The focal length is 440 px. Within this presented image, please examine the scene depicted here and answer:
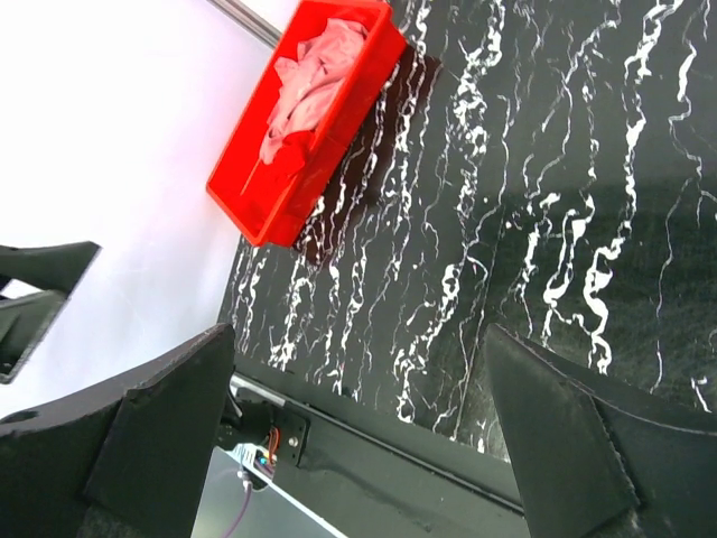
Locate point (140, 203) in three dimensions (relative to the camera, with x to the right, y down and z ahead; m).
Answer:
(-0.429, -0.136, 0.841)

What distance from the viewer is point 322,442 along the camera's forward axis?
627 mm

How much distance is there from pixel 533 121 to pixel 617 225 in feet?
0.563

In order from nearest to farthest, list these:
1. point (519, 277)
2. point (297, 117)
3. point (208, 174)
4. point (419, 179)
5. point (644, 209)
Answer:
1. point (644, 209)
2. point (519, 277)
3. point (419, 179)
4. point (297, 117)
5. point (208, 174)

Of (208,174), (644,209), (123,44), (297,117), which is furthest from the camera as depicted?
(208,174)

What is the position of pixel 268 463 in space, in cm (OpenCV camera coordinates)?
(-14.9, 29.8, 68.5)

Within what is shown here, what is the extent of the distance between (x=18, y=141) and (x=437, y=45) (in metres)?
0.688

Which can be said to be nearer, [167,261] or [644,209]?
[644,209]

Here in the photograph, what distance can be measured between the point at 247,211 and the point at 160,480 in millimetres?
812

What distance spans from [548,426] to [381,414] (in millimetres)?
497

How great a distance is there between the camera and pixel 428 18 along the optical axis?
2.308ft

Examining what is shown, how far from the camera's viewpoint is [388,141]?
69.4 centimetres

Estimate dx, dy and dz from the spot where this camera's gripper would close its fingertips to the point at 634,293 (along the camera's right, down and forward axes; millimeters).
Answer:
(258, -1, 260)

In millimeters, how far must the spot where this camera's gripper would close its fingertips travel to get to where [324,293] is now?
562

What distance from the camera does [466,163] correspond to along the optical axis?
58.0 centimetres

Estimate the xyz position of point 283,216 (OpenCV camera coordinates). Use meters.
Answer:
(-0.134, -0.096, 0.743)

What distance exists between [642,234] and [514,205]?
140mm

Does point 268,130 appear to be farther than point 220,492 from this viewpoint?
Yes

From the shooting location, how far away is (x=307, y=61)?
84.3 centimetres

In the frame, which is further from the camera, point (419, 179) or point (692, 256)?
point (419, 179)

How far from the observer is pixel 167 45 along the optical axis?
842mm

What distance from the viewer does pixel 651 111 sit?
1.443 feet

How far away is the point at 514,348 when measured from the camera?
11.9cm

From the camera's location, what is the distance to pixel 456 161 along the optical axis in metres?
0.592

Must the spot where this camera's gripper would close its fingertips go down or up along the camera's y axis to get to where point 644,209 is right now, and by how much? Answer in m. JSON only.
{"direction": "up", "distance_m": 0.082}

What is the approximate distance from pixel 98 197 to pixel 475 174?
26.18 inches

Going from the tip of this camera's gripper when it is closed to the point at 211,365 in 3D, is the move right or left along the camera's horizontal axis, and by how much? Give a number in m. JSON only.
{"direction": "left", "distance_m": 0.041}
